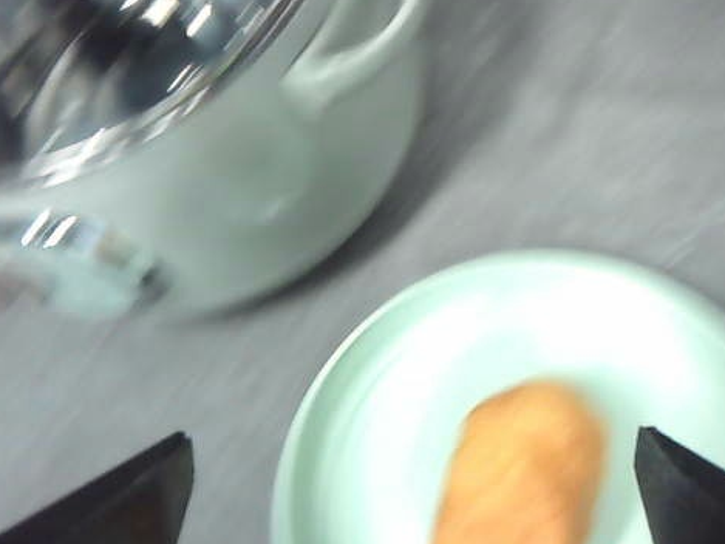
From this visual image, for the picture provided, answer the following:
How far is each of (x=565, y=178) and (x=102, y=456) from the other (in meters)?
0.265

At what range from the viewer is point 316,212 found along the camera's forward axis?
30.7 centimetres

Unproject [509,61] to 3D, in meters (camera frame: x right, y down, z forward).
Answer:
(0.081, -0.116, 0.382)

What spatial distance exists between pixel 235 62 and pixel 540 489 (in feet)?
0.581

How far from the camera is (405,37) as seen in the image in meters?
0.252

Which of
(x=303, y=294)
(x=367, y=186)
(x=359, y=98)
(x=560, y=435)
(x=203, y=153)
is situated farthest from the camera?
(x=303, y=294)

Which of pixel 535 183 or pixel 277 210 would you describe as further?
pixel 535 183

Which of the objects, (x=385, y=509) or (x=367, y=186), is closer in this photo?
(x=385, y=509)

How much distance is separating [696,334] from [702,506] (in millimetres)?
190

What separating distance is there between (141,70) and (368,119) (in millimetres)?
183

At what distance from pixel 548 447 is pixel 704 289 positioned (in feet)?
0.379

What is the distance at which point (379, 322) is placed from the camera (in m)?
0.309

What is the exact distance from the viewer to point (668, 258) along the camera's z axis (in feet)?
0.996

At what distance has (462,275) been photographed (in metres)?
0.306

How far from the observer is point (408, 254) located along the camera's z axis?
1.144 ft

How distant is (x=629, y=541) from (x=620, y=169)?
0.170 meters

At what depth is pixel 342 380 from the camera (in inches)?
12.14

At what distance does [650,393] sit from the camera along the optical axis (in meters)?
0.277

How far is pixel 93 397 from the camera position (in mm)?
372

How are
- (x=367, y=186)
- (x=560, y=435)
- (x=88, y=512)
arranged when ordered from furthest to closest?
(x=367, y=186)
(x=560, y=435)
(x=88, y=512)

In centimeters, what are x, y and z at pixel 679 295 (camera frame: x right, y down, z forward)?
(13.7, 1.0, 29.5)

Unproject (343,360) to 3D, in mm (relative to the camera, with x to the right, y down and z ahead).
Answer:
(-8, 39, 307)

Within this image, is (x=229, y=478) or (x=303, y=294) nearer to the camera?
(x=229, y=478)
